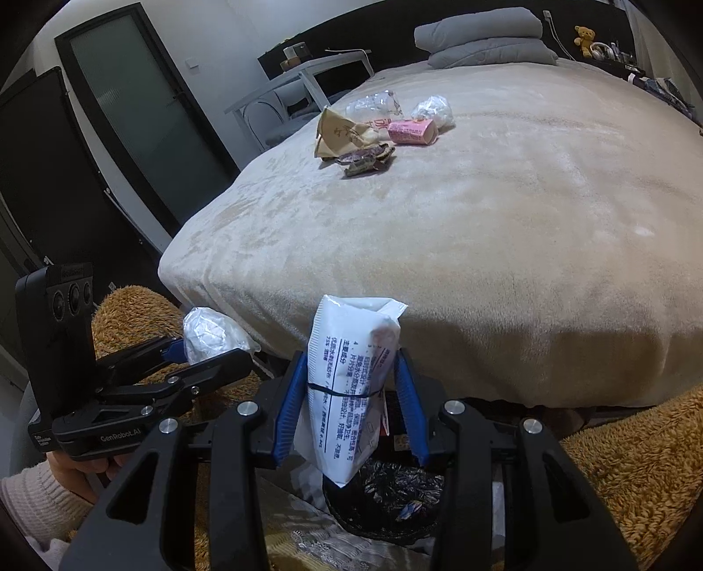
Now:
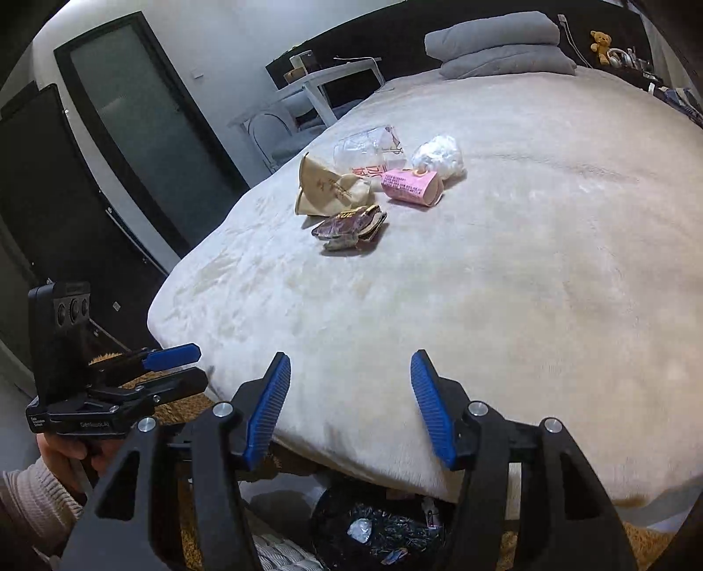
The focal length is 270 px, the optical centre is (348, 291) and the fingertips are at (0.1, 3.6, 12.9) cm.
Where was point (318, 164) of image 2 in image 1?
[337, 114]
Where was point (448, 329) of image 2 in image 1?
[454, 204]
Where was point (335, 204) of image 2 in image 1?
[350, 146]
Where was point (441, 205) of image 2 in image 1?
[437, 144]
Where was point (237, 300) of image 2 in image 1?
[263, 222]
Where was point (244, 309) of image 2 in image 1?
[271, 225]
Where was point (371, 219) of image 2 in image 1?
[383, 149]
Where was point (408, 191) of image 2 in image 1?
[411, 133]
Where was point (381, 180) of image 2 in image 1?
[387, 129]
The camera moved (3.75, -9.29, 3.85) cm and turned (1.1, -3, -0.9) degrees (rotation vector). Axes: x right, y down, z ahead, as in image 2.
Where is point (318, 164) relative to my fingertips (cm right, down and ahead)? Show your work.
Match in image 1: (337, 114)
Lens distortion: too large to triangulate
Depth by eye ≈ 27.1 cm
Right of the camera ≈ -3.3 cm
Down from the camera ≈ -14.0 cm
From the fingertips = (right, down, depth) - fingertips = (-3.3, -14.0, 27.1) - (0.1, 3.6, 12.9) = (-3.4, -17.6, 14.2) cm
Would closing now pinch that exact spot? no
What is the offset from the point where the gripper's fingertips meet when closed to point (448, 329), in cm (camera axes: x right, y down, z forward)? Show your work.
Match in image 1: (454, 204)
Lens distortion: too large to triangulate
Depth by eye ≈ 16.6 cm
Right of the camera ≈ 6.5 cm
Down from the camera ≈ 2.4 cm
From the fingertips = (right, down, depth) - fingertips = (6.5, 2.4, 16.6) - (0.1, 3.6, 12.9) = (6.4, -1.2, 3.7) cm
Would closing now pinch that exact spot? no
